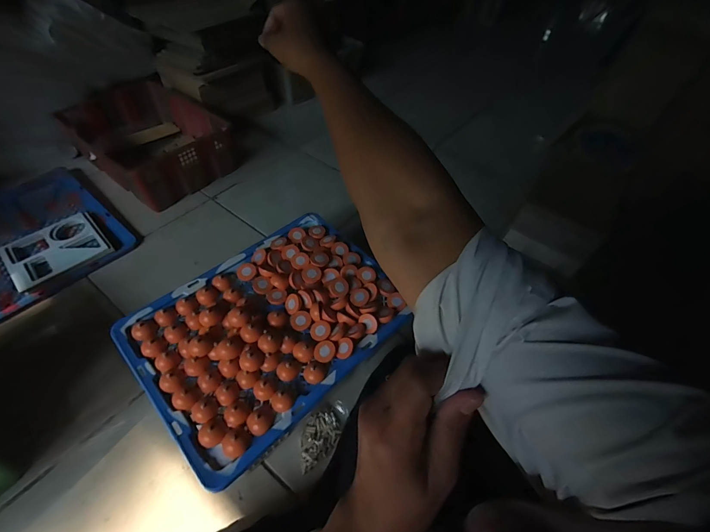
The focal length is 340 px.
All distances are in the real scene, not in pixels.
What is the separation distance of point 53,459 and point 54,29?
123.5 centimetres

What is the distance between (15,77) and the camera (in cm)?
103.4

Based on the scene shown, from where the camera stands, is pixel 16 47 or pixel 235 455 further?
pixel 16 47

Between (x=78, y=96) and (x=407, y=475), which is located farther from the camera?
(x=78, y=96)

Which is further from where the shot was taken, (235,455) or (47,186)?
(47,186)

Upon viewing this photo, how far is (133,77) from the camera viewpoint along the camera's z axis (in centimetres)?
121.9

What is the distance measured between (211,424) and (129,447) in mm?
270

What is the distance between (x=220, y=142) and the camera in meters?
1.082

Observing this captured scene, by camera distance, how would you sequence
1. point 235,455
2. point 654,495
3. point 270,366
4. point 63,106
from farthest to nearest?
point 63,106 > point 270,366 > point 235,455 > point 654,495

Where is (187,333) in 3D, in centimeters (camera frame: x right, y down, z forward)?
(-30.8, 12.5, 61.7)

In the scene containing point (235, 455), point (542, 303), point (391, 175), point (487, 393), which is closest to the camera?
point (542, 303)

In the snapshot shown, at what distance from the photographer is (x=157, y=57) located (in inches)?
49.67

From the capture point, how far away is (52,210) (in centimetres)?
102.0

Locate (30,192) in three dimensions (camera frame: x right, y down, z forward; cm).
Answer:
(-103.8, -23.5, 107.4)

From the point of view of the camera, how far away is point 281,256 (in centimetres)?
72.9

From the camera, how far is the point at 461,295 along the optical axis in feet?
0.666

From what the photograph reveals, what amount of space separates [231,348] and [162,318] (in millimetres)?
159

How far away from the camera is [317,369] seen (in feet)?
1.931

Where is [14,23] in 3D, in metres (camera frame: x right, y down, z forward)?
(-1.005, -0.718, 0.992)

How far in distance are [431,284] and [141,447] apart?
2.329ft

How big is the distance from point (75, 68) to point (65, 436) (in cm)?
115.1

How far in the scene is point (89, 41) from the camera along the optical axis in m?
1.095

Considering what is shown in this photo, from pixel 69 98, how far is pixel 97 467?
118.2 centimetres
